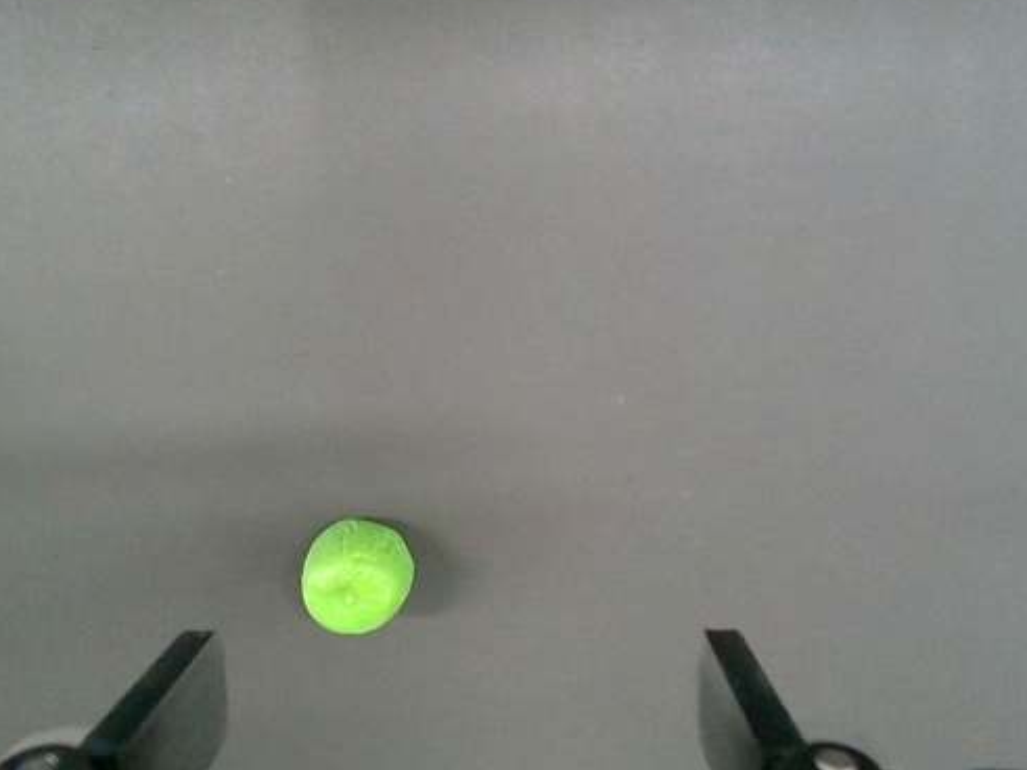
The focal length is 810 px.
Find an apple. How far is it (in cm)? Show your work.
Pixel: (358, 576)
Opposite edges: (357, 519), (357, 635)
Size in the image = 635 - 519 = 116 px
True size ≈ 7.8 cm
Distance from the camera = focal length × true size / size in the image = 810 × 7.8 / 116 = 54.5 cm
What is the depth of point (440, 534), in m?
0.597
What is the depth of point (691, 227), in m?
0.545
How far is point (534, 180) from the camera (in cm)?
53.9
